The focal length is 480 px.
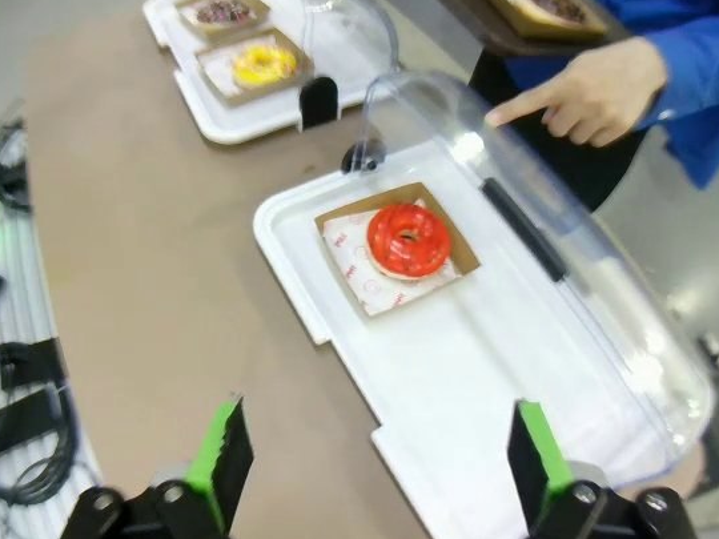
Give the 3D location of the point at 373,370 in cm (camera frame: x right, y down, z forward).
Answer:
(1.4, 10.0, 47.0)

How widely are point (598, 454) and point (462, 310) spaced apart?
22.0 cm

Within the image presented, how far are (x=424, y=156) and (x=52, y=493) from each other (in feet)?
2.171

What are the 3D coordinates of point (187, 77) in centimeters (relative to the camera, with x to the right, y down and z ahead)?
(-25.0, -27.8, 63.1)

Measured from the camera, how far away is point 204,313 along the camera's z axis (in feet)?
1.603

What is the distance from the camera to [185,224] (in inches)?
21.32

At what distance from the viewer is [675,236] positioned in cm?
173.9

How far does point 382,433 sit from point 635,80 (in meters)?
0.390

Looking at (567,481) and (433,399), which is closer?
(567,481)

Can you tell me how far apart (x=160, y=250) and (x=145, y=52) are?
16.31 inches

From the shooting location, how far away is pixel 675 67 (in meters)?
0.362

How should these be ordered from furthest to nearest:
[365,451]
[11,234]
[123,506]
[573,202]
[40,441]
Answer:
[11,234] > [40,441] > [365,451] > [573,202] > [123,506]

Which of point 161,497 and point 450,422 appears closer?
point 161,497

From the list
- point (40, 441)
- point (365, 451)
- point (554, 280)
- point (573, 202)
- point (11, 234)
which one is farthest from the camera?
point (11, 234)

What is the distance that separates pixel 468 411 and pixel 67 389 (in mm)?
508

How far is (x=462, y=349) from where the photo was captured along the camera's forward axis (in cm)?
49.3

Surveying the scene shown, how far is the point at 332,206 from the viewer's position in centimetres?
56.0

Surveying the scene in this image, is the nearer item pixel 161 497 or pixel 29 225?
pixel 161 497

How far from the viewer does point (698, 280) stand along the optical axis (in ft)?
5.387

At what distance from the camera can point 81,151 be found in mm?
586

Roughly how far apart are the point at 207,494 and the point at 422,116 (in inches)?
14.46

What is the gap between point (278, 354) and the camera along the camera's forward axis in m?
0.475

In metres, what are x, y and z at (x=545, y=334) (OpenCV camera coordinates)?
(0.209, 0.073, 0.511)
